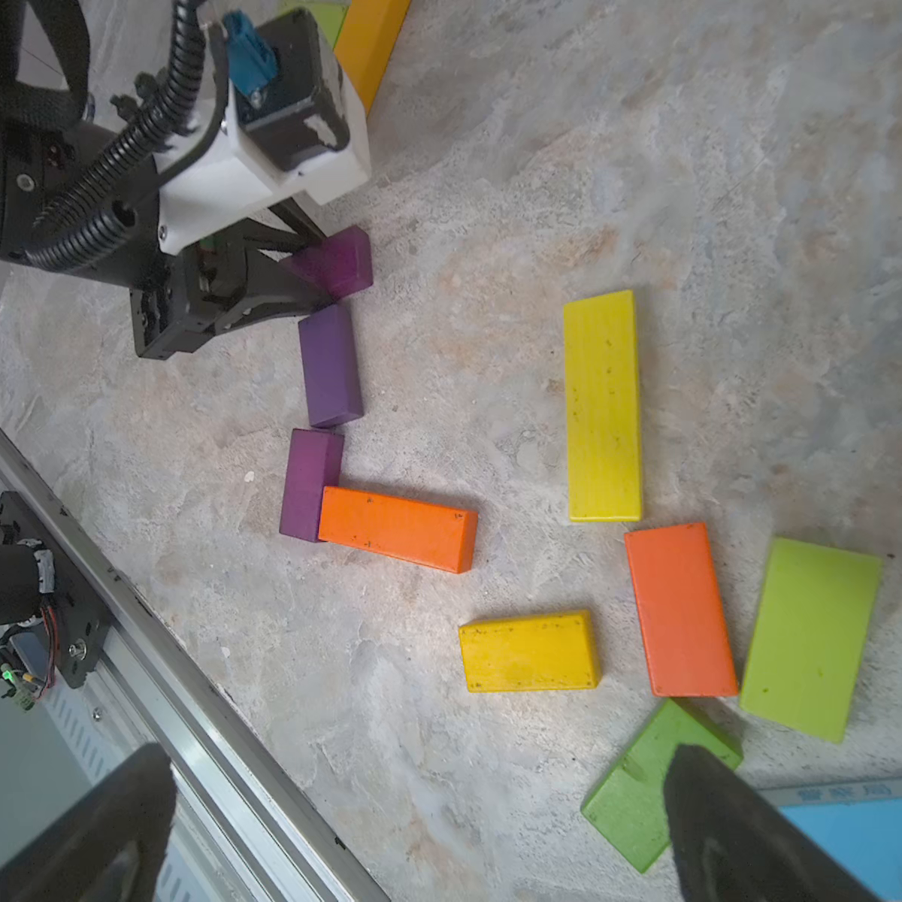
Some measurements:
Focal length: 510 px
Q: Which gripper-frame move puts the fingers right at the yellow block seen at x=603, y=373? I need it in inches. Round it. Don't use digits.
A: three inches to the right, one inch up and six inches forward
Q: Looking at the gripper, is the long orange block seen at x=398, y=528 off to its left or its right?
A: left
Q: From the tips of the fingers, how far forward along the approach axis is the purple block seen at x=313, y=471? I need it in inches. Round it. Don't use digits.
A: eight inches
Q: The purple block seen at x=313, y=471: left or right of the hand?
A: left
